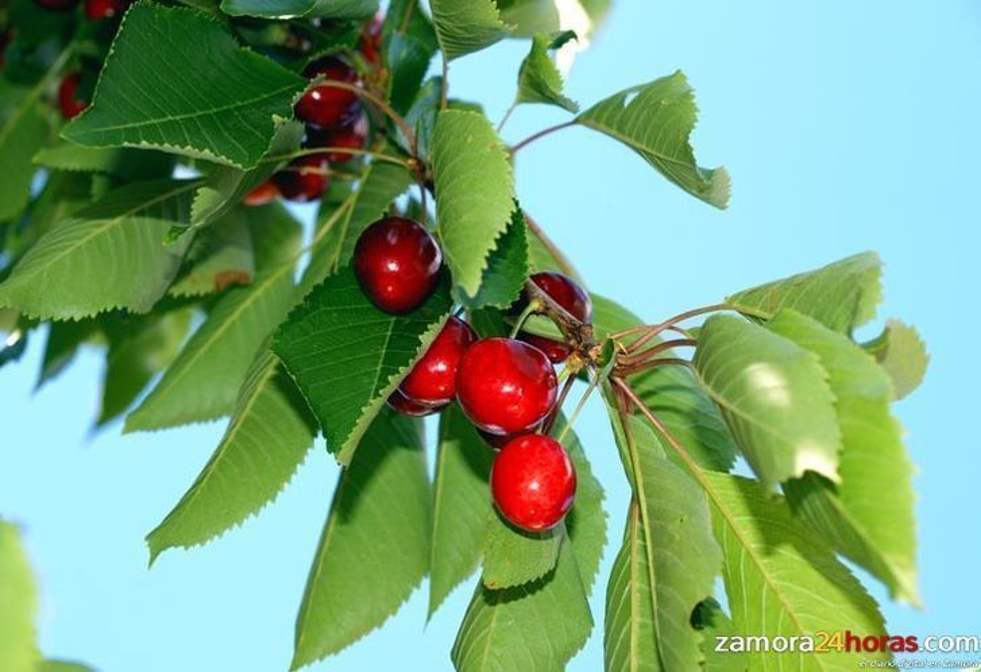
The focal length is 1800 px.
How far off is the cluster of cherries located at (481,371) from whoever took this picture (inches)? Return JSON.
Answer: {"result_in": 16.6}
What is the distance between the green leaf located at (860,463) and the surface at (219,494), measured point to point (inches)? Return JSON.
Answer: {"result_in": 7.0}
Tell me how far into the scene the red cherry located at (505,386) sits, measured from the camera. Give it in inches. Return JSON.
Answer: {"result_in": 16.5}
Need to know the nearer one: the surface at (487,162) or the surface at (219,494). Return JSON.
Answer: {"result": "surface at (487,162)"}
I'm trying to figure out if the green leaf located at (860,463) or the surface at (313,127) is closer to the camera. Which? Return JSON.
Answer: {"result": "green leaf located at (860,463)"}
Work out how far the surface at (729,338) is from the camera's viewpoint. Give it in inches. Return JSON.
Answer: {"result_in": 15.9}
